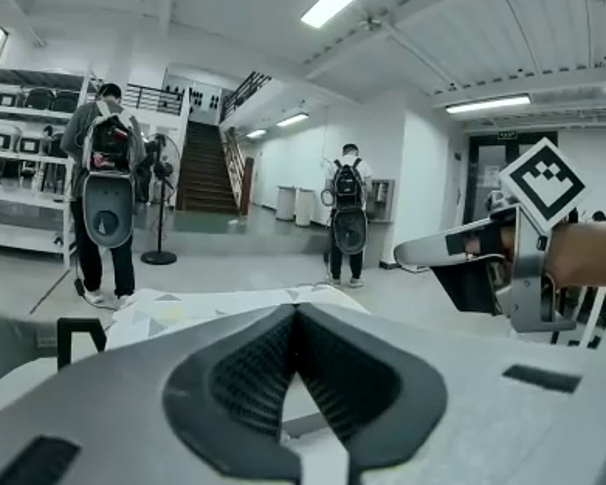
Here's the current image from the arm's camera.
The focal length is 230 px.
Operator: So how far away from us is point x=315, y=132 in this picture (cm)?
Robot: 444 cm, roughly.
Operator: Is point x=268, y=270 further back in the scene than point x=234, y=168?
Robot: no
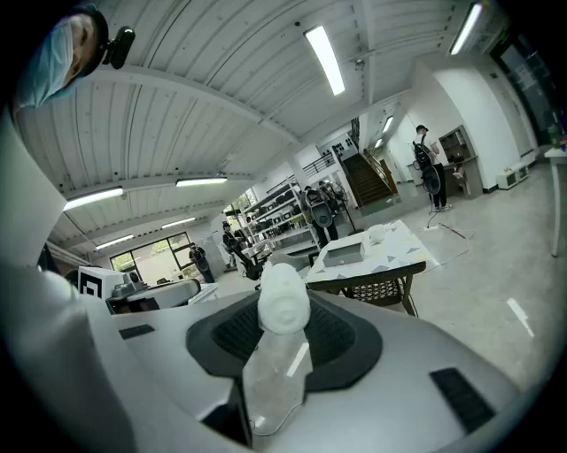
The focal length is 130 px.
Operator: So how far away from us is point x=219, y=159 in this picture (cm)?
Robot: 276 cm, roughly.
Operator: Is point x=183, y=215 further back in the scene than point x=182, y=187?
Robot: yes
